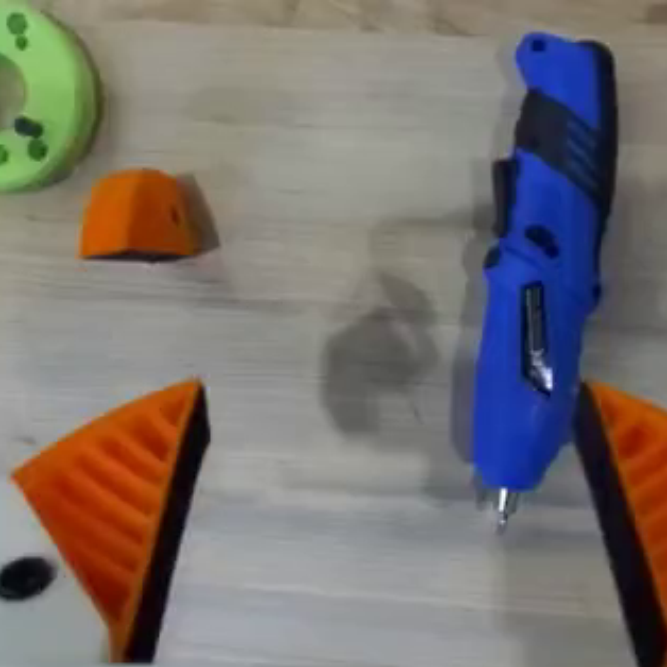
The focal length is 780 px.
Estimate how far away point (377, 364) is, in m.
0.389
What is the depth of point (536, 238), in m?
0.340
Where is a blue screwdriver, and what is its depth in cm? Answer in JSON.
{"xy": [557, 173], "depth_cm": 33.6}
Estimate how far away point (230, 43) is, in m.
0.373
